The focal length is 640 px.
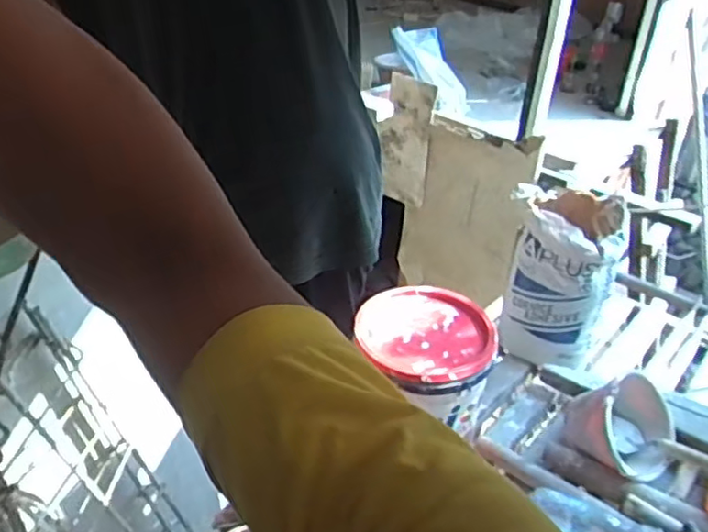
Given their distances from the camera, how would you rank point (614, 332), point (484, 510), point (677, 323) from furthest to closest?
point (614, 332), point (677, 323), point (484, 510)

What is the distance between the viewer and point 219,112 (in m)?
0.705

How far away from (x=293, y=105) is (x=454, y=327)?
2.671 ft

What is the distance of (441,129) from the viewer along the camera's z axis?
2.752 metres

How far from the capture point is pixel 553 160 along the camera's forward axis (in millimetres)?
2636

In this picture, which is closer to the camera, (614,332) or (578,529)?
(578,529)

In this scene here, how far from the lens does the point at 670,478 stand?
1.504 m

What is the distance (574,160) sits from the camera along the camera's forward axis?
2705 millimetres

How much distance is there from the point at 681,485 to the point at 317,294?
116.5 centimetres

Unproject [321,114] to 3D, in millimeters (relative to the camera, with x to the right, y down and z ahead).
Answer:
(-35, -163, 687)

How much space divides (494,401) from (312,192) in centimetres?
128.4

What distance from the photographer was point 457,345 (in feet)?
4.380

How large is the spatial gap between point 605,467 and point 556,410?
193 mm

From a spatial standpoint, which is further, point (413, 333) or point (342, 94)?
point (413, 333)

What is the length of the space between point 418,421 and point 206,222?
0.124m

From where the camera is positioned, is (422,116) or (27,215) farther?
(422,116)

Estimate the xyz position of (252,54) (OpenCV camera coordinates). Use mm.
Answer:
(-106, -221, 666)

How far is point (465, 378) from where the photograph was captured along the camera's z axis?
126.2cm

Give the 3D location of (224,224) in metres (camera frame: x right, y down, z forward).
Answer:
(-0.058, -0.019, 0.286)

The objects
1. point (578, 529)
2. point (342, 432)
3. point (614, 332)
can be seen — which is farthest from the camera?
point (614, 332)

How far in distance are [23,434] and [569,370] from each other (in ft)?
4.318

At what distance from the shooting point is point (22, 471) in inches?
52.02

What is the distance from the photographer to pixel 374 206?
2.539 ft
